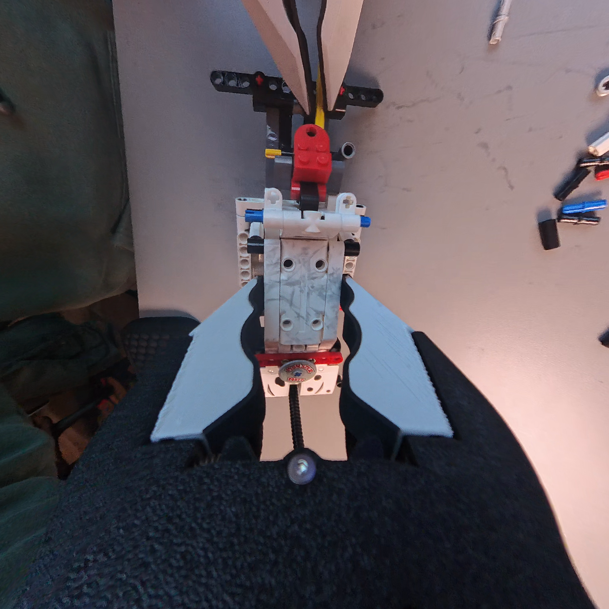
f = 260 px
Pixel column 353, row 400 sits 71 mm from the camera.
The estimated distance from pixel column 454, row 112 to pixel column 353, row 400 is 178 mm.
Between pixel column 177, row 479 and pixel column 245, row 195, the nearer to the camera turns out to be pixel column 177, row 479.
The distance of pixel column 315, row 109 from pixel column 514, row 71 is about 109 mm.
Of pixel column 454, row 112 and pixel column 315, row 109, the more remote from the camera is pixel column 454, row 112.
